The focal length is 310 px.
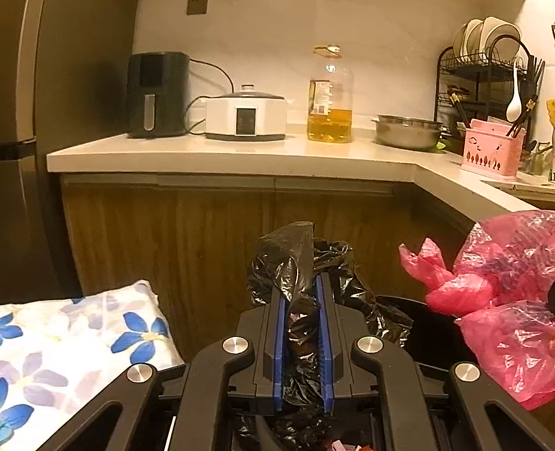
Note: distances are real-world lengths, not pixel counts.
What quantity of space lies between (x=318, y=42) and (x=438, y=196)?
0.86 meters

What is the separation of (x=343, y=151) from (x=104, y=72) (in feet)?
2.89

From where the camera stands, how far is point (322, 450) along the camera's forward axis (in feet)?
0.88

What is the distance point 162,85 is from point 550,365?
3.691 ft

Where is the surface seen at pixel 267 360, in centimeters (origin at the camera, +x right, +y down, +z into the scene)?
(-0.3, 3.6, 7.8)

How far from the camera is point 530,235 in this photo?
4.63 inches

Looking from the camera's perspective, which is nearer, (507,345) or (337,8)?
(507,345)

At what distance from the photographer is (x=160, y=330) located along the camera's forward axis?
372 millimetres

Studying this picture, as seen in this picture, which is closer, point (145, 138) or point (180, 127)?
point (145, 138)

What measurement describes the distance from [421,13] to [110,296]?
57.33 inches

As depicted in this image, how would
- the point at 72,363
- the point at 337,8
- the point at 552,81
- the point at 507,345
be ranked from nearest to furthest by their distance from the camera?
the point at 507,345 → the point at 72,363 → the point at 552,81 → the point at 337,8

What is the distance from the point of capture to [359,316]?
95 mm

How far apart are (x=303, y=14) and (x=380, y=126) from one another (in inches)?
21.96

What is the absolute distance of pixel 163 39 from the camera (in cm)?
107.1

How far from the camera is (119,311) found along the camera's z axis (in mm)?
395

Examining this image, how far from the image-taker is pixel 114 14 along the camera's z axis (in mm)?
850

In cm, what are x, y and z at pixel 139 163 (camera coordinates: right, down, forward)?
(-33.5, -14.4, 70.0)

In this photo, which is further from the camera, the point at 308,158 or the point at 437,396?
the point at 308,158

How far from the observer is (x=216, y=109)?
916 millimetres

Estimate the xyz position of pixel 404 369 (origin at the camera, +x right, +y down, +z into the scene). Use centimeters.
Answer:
(3.1, 3.6, 6.8)

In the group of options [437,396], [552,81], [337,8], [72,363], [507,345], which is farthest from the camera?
[337,8]

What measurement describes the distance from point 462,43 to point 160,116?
3.629ft

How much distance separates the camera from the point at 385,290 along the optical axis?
84.5cm
